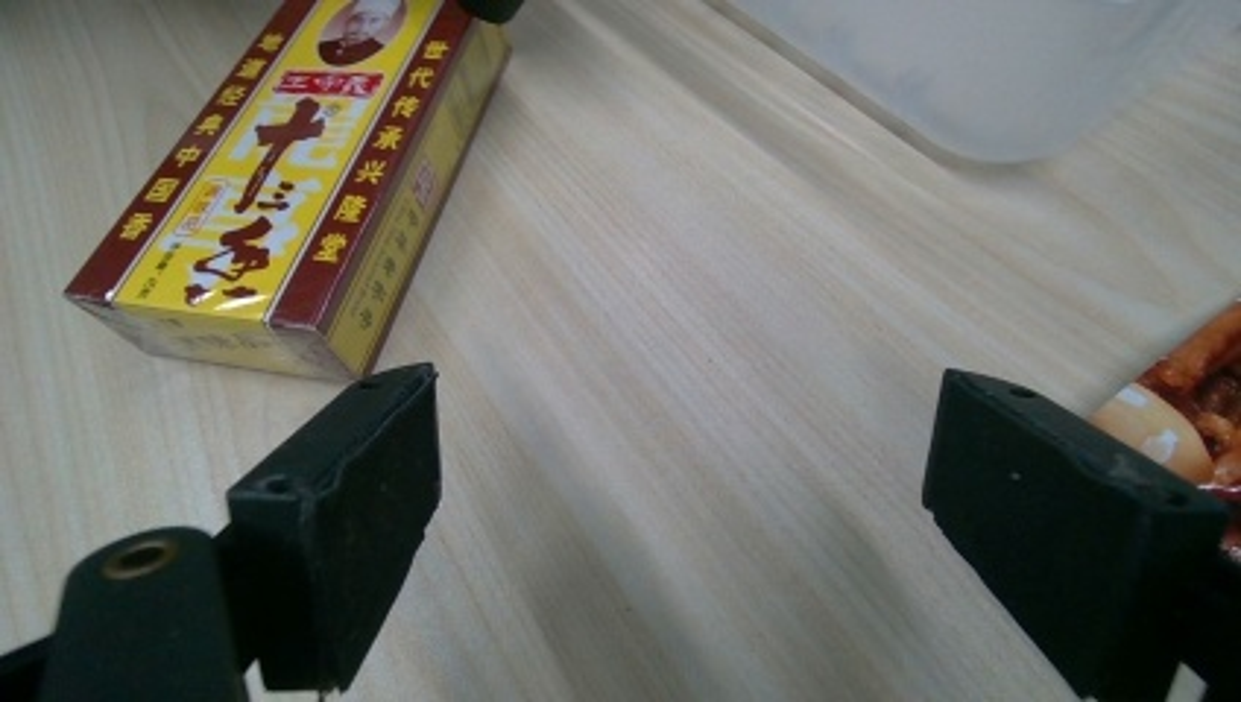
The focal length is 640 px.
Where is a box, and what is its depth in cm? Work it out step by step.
Pixel: (276, 176)
Edge pixels: (190, 128), (429, 231)
Size in the image = √((429 - 190)² + (231 - 128)²) = 260 px
Real size ≈ 6.0 cm
Distance from the camera = focal length × real size / size in the image = 640 × 6.0 / 260 = 14.8 cm
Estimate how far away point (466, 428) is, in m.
0.136
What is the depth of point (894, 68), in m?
0.153
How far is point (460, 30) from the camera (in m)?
0.160
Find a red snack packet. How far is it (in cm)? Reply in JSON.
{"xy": [1192, 387], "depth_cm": 11.9}
